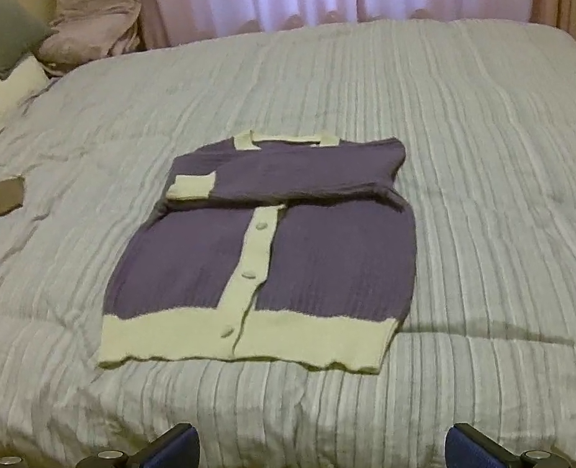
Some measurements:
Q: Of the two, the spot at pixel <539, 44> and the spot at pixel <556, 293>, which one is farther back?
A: spot at pixel <539, 44>
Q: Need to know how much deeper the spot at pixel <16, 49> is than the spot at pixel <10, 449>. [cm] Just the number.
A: 92.7
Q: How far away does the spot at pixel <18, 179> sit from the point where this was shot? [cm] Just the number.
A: 96.9
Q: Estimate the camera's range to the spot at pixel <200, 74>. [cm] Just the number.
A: 130.5
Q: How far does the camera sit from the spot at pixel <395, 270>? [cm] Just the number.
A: 59.0
